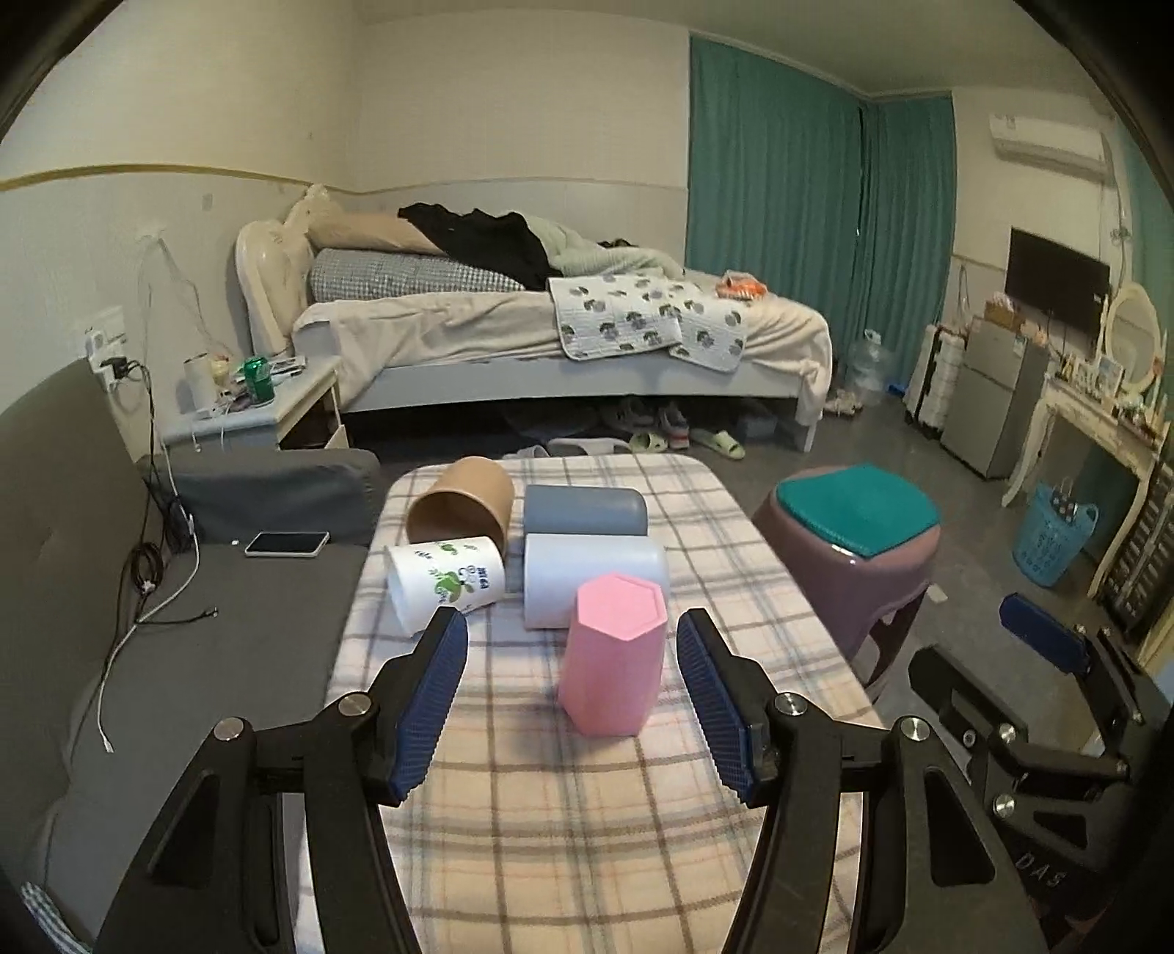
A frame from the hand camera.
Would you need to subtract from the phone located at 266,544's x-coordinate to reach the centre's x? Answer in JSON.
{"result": "no"}

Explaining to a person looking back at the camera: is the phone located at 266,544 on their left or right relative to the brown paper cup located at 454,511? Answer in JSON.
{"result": "right"}

